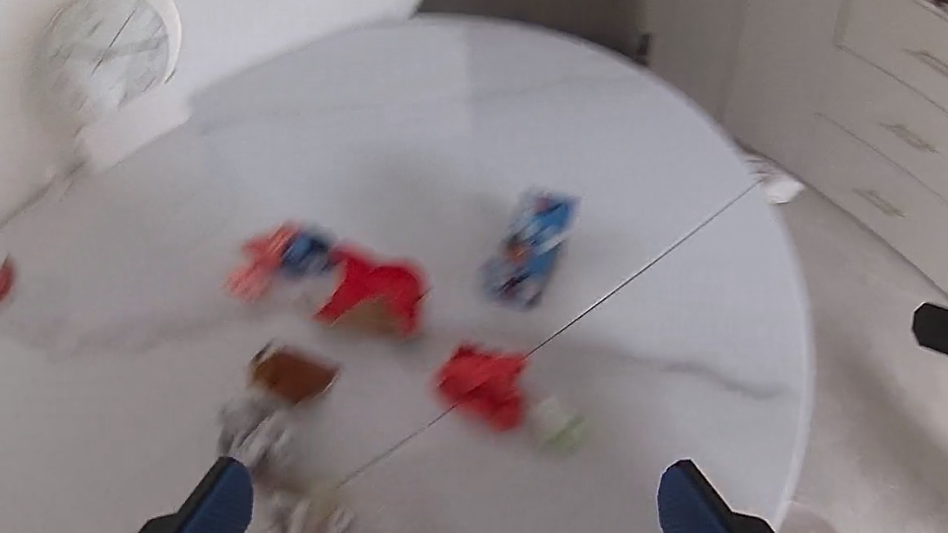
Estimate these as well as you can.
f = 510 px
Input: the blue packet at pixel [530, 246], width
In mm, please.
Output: 48
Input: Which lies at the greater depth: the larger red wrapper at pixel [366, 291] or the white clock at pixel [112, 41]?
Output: white clock
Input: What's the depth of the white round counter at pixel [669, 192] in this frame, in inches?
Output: 18.8
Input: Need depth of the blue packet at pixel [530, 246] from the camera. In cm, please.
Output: 39.7
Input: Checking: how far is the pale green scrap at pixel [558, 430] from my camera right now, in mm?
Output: 336
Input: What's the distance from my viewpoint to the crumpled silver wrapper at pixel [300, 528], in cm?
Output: 30.8
